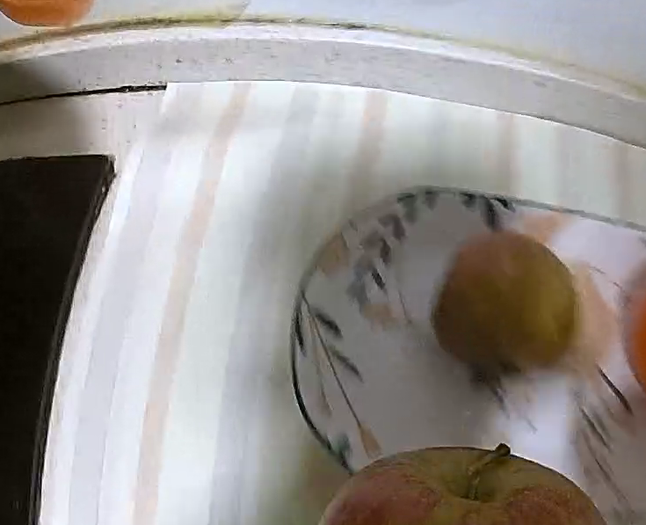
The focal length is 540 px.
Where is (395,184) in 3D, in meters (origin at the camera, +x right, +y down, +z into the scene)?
(0.039, -0.044, 0.301)

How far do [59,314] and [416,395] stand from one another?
19.7 cm

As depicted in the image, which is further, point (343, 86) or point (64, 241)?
point (343, 86)

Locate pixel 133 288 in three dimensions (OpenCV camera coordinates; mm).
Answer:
(-103, 9, 279)

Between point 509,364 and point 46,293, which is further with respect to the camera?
point 46,293

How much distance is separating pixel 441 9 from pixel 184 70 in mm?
159

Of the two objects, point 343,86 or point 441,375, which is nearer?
point 441,375

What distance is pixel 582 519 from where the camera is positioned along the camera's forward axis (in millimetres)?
79

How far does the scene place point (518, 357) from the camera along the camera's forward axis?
20.8 centimetres

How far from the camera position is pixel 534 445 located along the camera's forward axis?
23.1 centimetres

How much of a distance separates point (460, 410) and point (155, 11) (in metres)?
0.29

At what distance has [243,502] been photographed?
23.2cm

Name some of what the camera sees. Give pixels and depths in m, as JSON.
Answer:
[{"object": "brownish-green apple", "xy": [505, 299], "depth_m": 0.204}, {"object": "patterned plate", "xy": [348, 289], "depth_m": 0.258}]

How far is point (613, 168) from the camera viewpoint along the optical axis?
0.31 meters

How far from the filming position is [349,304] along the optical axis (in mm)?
257

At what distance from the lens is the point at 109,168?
12.22 inches

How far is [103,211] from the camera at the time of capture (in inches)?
11.81

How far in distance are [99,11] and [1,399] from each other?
0.23m
